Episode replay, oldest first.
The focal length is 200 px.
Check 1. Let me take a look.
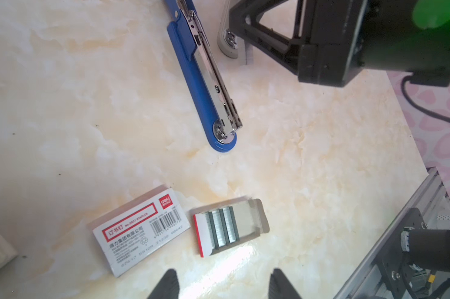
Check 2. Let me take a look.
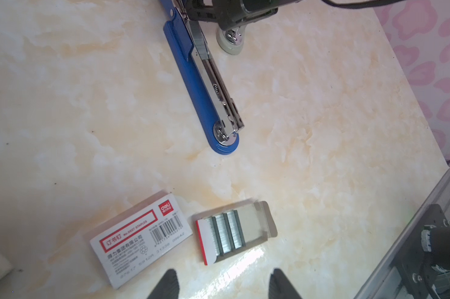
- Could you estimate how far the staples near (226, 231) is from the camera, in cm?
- 20.5 cm
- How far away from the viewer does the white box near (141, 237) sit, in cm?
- 16.3 cm
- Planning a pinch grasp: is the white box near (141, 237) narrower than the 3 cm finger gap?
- no
